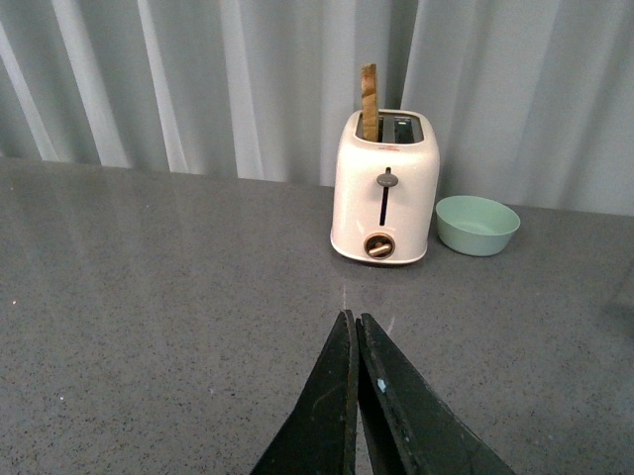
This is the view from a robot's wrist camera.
Prompt: Guess how far the spot at x=518, y=74 is from the lens. I need it in mm.
Response: 588 millimetres

Prompt: Please report the distance between the lens and the spot at x=20, y=428. I need it in mm.
Response: 334 millimetres

Prompt: how far is it the spot at x=35, y=212 to the spot at x=20, y=428
I need it in mm.
Response: 463 millimetres

Prompt: Is the spot at x=35, y=212 at a shallower depth than the spot at x=418, y=421?
Response: No

